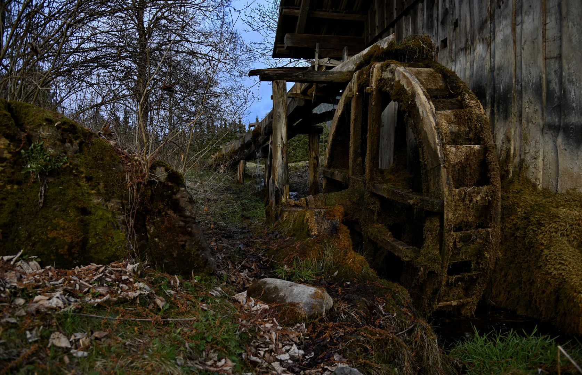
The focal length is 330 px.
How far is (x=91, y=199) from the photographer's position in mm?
2693

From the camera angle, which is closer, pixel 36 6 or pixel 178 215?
pixel 178 215

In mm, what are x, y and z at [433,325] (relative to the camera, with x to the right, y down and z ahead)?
(1479, 1429, 3428)

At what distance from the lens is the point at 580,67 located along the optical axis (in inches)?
112

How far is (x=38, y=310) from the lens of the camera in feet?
5.88

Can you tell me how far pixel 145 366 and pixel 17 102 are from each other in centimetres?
229

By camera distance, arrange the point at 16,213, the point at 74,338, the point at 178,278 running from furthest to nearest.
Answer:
the point at 178,278, the point at 16,213, the point at 74,338

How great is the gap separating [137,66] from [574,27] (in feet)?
16.7

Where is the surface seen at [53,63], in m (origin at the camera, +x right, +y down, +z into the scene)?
(-2.71, -1.42, 3.78)

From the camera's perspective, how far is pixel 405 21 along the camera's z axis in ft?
19.4

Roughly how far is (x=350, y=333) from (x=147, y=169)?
86.4 inches

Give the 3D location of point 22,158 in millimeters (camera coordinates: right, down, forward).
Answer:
(-1984, -217, 2443)

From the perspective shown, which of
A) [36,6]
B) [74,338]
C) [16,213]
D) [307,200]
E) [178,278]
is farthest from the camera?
[307,200]

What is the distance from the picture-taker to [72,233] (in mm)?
2510

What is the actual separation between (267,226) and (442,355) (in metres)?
3.03

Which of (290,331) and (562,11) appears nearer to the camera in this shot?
(290,331)

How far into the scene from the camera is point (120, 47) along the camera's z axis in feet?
14.9

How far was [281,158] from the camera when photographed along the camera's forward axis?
17.7 feet

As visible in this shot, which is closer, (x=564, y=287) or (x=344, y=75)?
(x=564, y=287)

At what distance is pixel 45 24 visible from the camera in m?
3.79

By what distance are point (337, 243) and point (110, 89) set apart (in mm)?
4022

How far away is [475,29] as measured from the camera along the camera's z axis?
411 cm

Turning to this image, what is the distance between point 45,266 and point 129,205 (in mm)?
728
